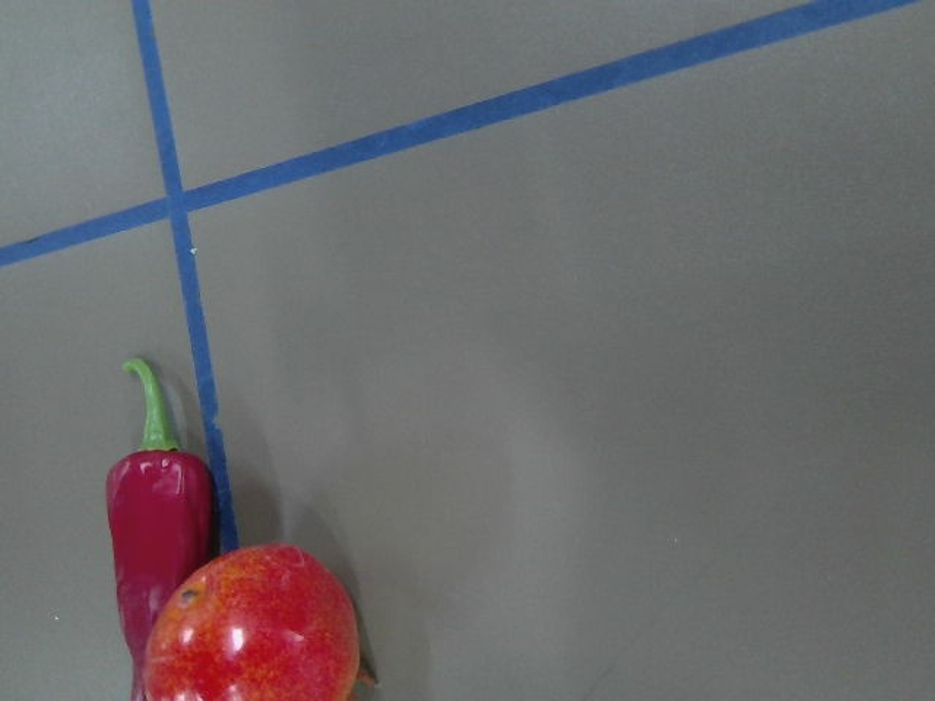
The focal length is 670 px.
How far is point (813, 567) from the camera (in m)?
0.240
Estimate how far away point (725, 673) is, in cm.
25.1
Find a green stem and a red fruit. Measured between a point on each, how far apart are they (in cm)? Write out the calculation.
Green stem: pixel (157, 431), depth ≈ 30.7 cm
Red fruit: pixel (257, 627), depth ≈ 23.9 cm
Gap across the image ≈ 9.1 cm
Depth gap = 30.7 - 23.9 = 6.8 cm
Total distance = √(gap across the image² + depth gap²) = √(9.1² + 6.8²) = 11.4 cm
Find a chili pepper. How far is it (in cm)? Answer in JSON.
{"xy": [161, 485], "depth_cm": 29.2}
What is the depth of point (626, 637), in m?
0.262
